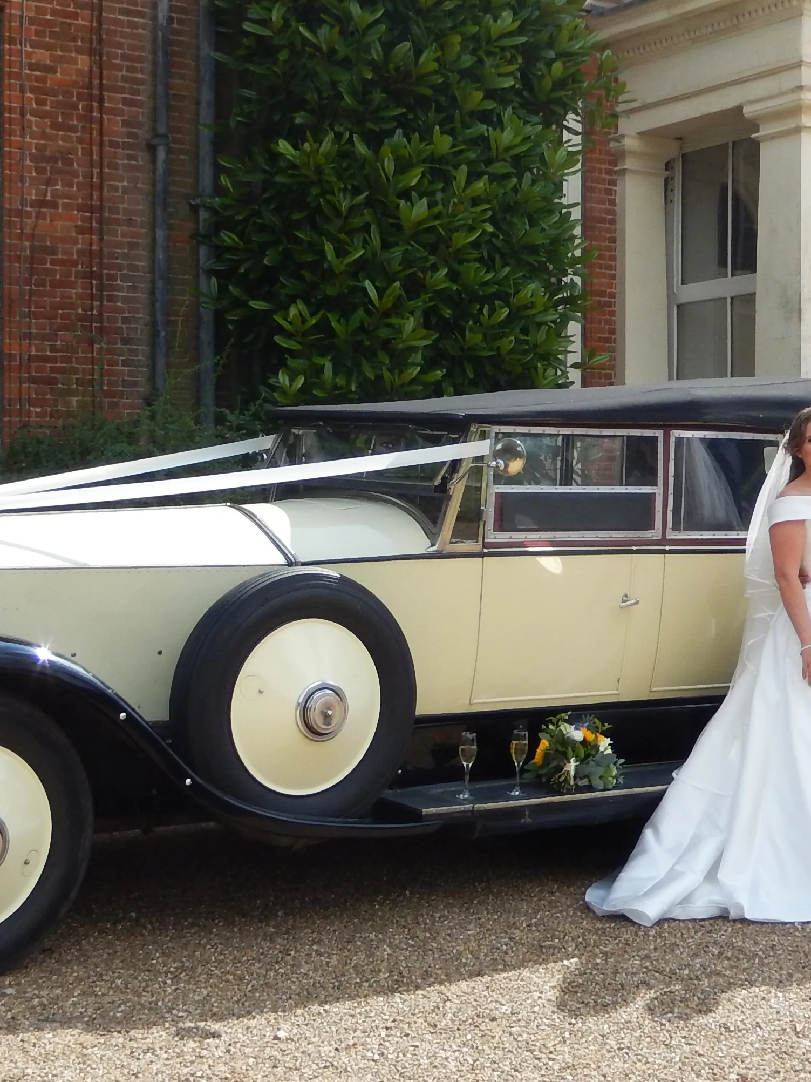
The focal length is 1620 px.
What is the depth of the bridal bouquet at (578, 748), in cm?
528.1
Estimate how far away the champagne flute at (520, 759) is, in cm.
527.3
